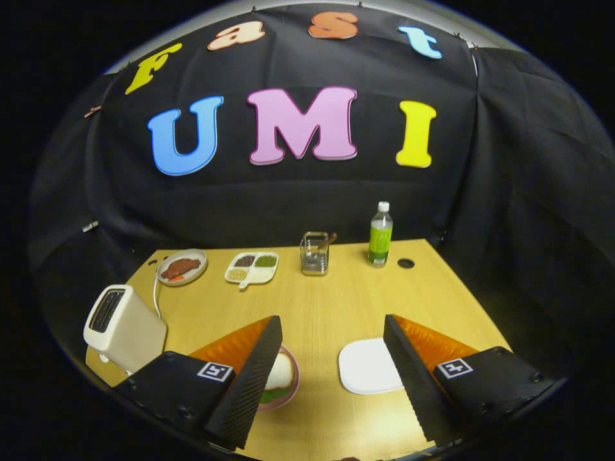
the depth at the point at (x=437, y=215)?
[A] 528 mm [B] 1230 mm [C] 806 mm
C

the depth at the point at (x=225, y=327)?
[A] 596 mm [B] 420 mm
B

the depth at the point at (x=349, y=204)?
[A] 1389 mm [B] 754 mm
B

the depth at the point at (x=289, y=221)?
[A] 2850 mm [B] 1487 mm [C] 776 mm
C

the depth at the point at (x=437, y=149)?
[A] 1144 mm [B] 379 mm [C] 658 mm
C

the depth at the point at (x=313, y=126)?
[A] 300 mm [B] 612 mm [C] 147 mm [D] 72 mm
B

